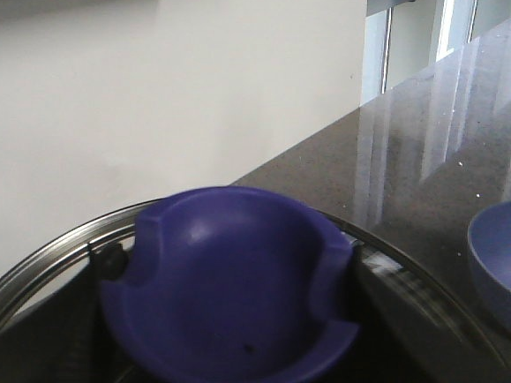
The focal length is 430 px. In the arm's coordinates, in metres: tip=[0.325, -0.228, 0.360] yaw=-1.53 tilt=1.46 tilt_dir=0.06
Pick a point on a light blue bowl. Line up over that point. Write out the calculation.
Light blue bowl: pixel (490, 226)
Where the gripper would land: (227, 277)
Offset right in the picture ≈ 0.211 m
Offset up in the picture ≈ 0.220 m
Picture right, in the arm's axes = (cos(yaw), sin(yaw)) = (cos(-1.53), sin(-1.53)) = (0.041, -0.999)
Picture up, in the arm's axes = (-sin(yaw), cos(yaw)) = (0.999, 0.041)
Move = offset right × picture right + offset up × picture up = 0.211 × (0.041, -0.999) + 0.220 × (0.999, 0.041) = (0.228, -0.202) m
New position = tip + move = (0.325, -0.228) + (0.228, -0.202) = (0.553, -0.430) m
Distance to move = √(0.228² + (-0.202)²) = 0.305 m
Already lined up (within 0.02 m)? 0.305 ≥ 0.02, so no
